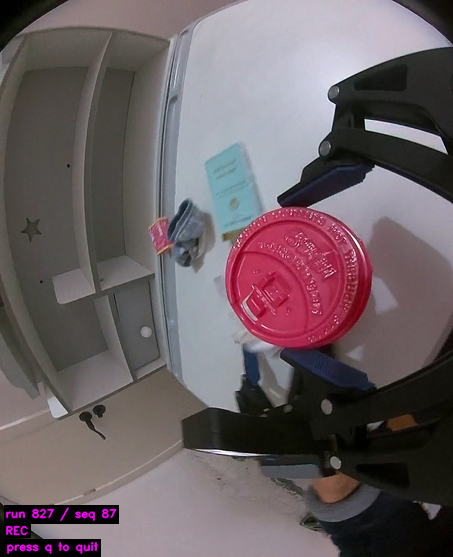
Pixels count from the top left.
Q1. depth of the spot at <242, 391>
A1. 0.232 metres

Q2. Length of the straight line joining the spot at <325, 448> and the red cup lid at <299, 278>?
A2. 0.141 metres

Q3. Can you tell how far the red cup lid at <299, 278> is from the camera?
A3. 0.099 metres

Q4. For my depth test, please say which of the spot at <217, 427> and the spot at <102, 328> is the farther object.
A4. the spot at <102, 328>

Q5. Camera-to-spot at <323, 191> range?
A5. 0.087 metres

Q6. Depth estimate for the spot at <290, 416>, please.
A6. 0.148 metres

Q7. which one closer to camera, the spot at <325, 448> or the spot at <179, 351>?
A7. the spot at <325, 448>

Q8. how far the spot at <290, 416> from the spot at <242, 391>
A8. 0.093 metres

